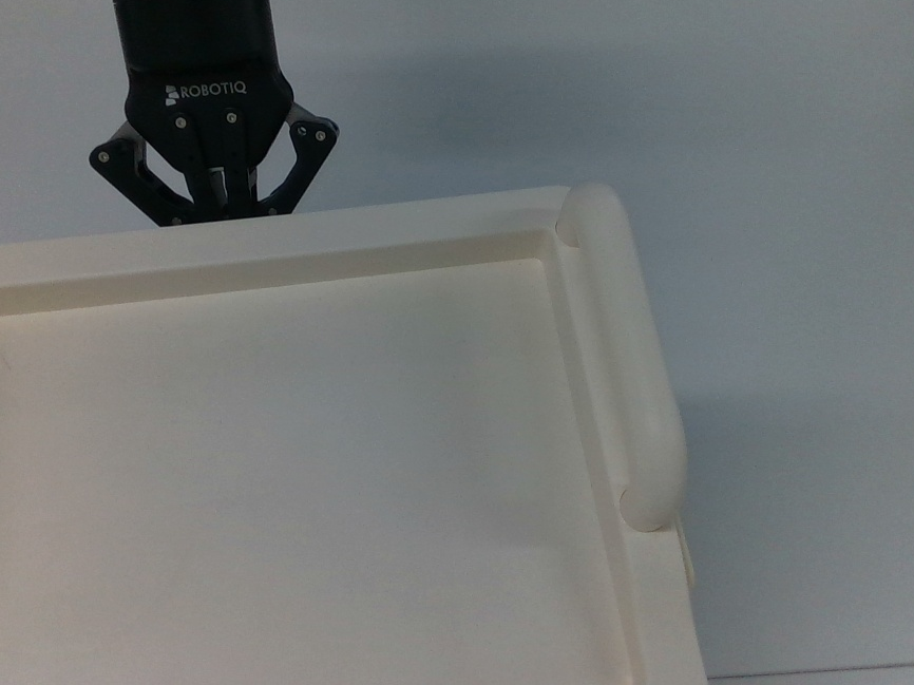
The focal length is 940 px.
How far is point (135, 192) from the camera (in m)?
0.481
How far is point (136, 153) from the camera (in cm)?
48.0
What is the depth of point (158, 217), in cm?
48.5
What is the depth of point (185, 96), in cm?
46.7
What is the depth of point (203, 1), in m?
0.429
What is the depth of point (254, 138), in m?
0.474
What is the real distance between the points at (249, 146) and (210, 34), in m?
0.062
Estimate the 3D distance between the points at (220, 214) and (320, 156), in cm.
6.1
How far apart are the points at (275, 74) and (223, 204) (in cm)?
7.9
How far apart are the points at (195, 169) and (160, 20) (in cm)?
7.5
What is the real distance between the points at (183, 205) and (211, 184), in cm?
2.5
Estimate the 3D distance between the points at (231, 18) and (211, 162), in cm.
7.5
